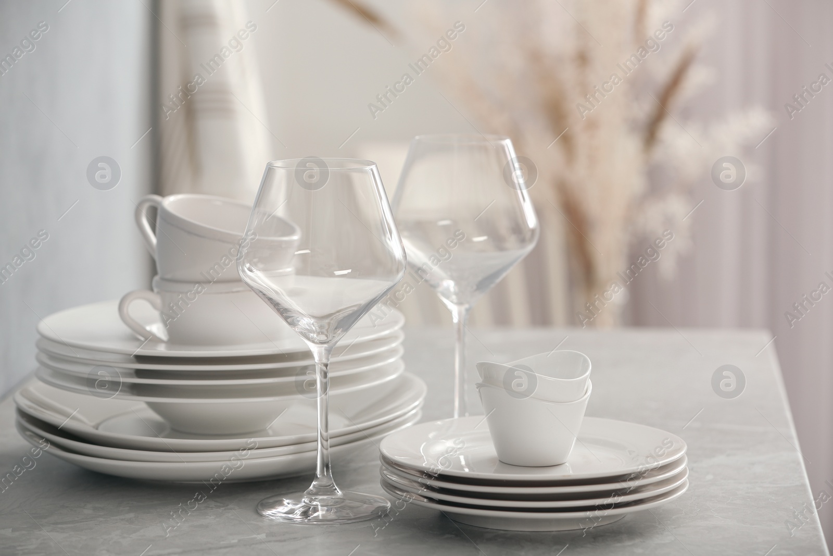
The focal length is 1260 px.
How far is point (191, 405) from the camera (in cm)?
82.6
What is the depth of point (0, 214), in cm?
99.6
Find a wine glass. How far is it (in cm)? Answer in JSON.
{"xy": [323, 289], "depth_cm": 73.6}
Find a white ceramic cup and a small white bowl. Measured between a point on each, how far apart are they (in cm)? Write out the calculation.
White ceramic cup: at (205, 314), depth ≈ 85.5 cm
Small white bowl: at (531, 426), depth ≈ 76.1 cm
Gap across the image ≈ 22.3 cm
Depth gap = 85.5 − 76.1 = 9.4 cm
Total distance = √(gap across the image² + depth gap²) = √(22.3² + 9.4²) = 24.2 cm
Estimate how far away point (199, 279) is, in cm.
84.9
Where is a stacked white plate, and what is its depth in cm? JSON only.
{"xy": [208, 398], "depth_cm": 81.6}
